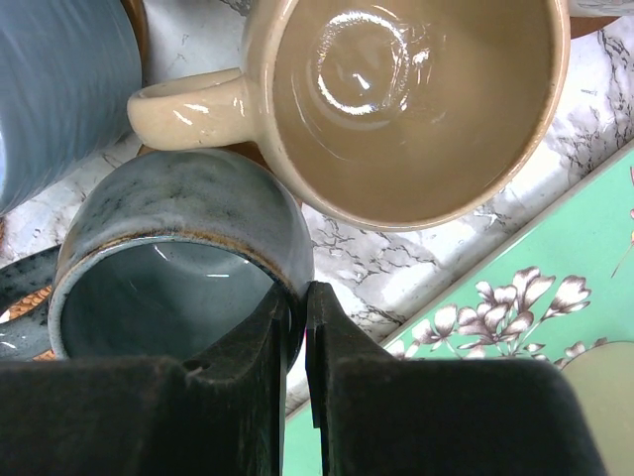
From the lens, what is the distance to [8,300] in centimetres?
13.3

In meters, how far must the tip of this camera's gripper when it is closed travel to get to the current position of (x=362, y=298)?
0.114

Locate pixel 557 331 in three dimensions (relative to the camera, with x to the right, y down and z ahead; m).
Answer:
(0.170, 0.066, 0.276)

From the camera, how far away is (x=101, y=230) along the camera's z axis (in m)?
0.112

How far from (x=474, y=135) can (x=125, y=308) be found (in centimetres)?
14.9

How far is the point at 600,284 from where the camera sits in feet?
0.850

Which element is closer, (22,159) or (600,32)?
(22,159)

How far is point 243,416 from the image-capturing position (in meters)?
0.051

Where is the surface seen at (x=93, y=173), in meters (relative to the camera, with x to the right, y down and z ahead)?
(-0.119, -0.035, 0.204)

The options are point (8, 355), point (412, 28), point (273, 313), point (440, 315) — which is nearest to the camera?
point (273, 313)

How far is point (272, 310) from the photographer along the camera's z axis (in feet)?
0.358

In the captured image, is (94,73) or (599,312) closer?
(94,73)

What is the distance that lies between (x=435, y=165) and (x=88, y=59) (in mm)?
129

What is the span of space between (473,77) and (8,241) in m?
0.252

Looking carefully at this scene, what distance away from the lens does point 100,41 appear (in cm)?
14.1

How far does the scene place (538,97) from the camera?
0.113 meters

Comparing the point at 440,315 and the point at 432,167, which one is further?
the point at 440,315

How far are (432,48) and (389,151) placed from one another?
0.050 m

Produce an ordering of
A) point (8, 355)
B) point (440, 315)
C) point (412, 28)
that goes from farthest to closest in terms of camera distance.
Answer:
1. point (440, 315)
2. point (412, 28)
3. point (8, 355)

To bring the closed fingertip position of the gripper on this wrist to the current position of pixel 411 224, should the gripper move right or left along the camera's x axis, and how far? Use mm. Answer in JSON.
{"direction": "right", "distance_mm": 36}

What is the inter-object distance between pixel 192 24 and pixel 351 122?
0.085 meters

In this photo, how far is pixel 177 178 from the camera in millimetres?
121

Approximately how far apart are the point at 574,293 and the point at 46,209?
1.082 feet

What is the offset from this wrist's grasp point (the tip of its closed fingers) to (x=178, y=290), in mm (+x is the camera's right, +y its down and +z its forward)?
(-56, 4, 24)

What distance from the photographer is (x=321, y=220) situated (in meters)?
0.227

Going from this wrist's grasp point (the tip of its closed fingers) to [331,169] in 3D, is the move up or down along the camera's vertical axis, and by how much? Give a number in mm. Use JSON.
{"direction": "up", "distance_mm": 44}

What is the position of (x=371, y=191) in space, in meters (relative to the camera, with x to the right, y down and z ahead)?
(0.019, -0.017, 0.138)
